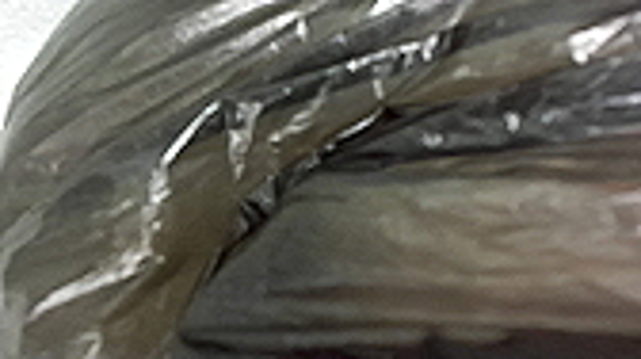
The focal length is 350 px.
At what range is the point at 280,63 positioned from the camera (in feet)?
0.414

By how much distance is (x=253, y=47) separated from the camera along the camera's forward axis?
0.418 feet
